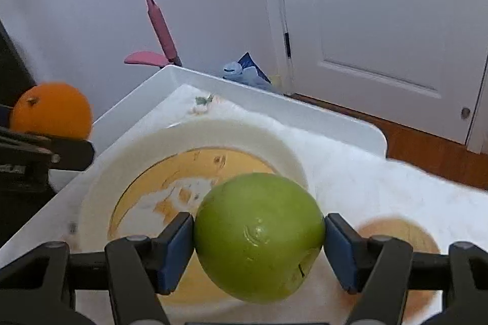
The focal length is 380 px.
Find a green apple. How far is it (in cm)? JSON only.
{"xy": [258, 225], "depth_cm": 11.9}
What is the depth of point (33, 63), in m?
0.721
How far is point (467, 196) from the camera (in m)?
0.288
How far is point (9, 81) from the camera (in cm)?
57.5
